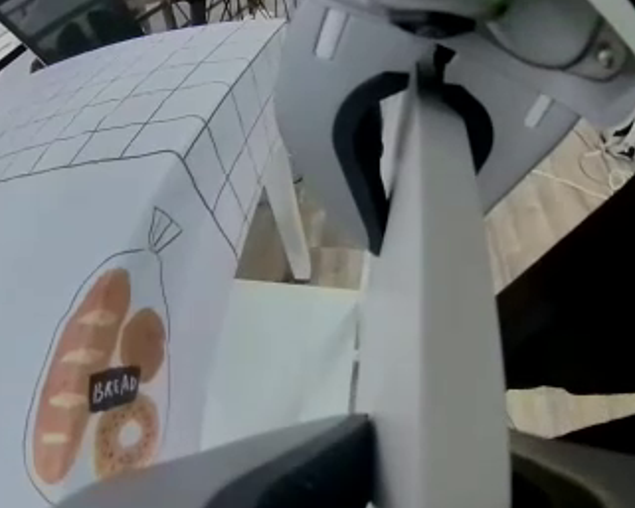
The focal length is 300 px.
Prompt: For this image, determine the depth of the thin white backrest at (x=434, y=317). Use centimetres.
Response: The camera is 7.5 cm from the thin white backrest at (x=434, y=317).

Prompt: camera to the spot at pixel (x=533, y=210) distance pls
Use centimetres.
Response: The spot at pixel (x=533, y=210) sits about 107.3 cm away.

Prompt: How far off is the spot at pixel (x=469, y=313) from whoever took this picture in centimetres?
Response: I'd estimate 7.4 cm.

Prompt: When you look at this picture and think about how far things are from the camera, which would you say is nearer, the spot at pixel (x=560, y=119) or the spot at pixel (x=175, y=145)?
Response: That would be the spot at pixel (x=560, y=119).

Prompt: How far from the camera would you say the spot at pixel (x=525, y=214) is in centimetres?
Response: Looks like 106.7 cm.

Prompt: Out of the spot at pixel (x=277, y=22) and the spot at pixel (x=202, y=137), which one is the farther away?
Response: Farther: the spot at pixel (x=277, y=22)

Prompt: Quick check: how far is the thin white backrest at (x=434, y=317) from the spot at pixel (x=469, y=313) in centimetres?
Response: approx 1.1 cm

